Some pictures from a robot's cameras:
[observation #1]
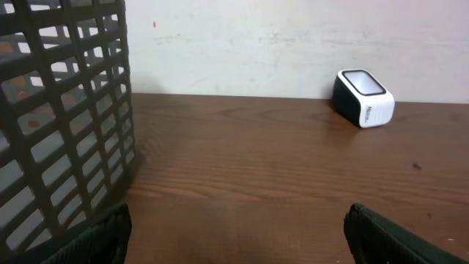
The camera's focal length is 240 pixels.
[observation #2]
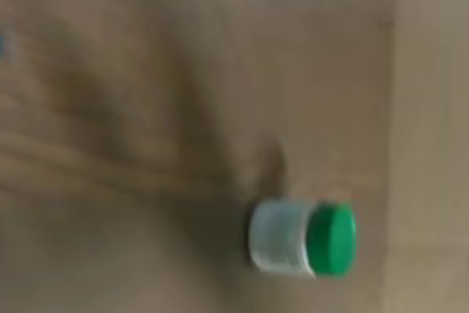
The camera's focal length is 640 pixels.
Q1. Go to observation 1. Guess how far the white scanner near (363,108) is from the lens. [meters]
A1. Around 0.464 metres.

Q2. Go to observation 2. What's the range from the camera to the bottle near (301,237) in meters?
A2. Depth: 0.565 metres.

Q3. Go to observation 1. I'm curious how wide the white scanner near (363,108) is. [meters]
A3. About 0.099 metres, judging by the image.

